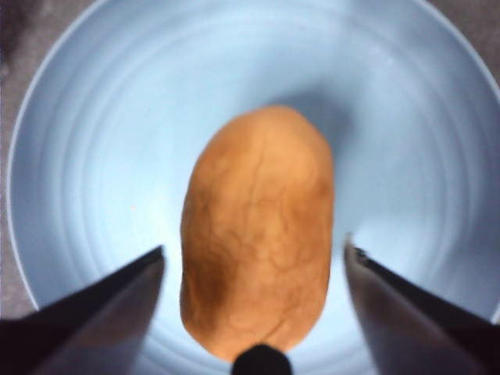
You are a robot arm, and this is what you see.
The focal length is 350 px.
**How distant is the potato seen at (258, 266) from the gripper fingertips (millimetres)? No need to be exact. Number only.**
30

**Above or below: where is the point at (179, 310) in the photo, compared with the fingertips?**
below

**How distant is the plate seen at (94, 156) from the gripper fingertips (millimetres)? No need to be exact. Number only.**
85

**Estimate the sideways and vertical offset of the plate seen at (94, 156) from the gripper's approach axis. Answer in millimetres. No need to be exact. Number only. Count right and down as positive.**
[-72, -28]

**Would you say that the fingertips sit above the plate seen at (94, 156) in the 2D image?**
no

